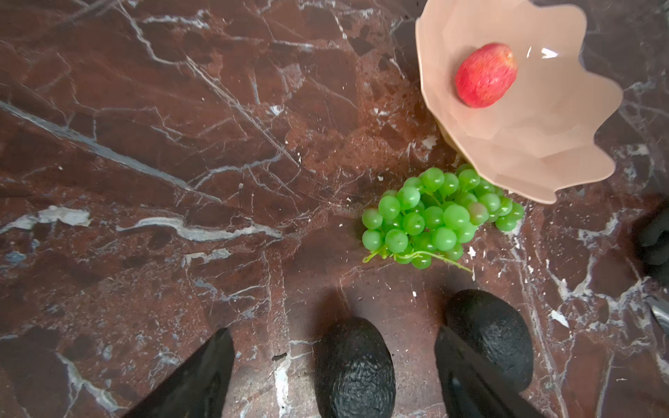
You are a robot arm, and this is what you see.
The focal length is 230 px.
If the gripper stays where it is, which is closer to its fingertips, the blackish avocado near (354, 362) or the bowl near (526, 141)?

the blackish avocado

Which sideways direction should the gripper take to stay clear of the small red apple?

left

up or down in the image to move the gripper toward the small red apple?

up

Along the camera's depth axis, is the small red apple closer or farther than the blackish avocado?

farther

